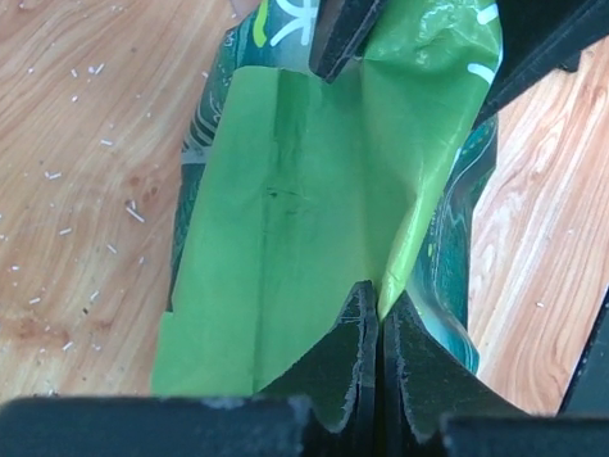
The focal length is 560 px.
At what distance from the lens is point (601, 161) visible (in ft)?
1.090

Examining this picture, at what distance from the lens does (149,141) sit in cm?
31.9

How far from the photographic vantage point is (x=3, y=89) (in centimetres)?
31.8

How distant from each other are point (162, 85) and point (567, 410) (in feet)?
0.994

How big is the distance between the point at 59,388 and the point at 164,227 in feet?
0.319

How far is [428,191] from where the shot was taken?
12.1 cm

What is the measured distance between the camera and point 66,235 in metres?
0.312

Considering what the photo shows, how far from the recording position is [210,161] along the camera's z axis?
0.178 metres

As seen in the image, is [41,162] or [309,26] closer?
[309,26]

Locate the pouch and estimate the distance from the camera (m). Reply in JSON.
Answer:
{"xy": [345, 175], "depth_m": 0.151}

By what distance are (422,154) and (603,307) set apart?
265mm

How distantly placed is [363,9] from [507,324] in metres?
0.243

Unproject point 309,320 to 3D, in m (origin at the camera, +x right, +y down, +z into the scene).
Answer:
(0.002, 0.025, 0.152)

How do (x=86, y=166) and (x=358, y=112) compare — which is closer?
(x=358, y=112)

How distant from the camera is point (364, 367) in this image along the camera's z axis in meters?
0.090

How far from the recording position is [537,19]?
136mm

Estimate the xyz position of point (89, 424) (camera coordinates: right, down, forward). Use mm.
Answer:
(-13, 12, 35)

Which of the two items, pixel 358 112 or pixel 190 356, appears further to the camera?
pixel 190 356
